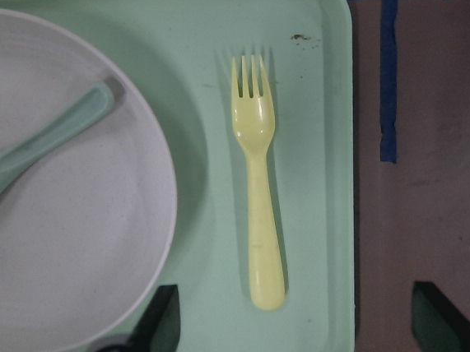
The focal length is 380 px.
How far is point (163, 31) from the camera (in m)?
0.22
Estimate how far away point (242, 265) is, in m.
0.24
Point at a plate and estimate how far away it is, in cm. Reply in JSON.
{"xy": [88, 215], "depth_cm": 23.4}
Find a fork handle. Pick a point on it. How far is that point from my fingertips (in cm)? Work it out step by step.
Where the fingertips would meet: pixel (294, 294), depth ≈ 16.0 cm
Fork handle: pixel (266, 274), depth ≈ 24.2 cm
Ahead = object depth - fingertip depth = 24.2 - 16.0 = 8.2 cm
Right of the fingertips ≈ -1.2 cm
Down from the fingertips ≈ 1.8 cm
Distance = √(ahead² + right² + down²) = √(8.2² + (-1.2)² + 1.8²) = 8.5 cm
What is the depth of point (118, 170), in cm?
23.1
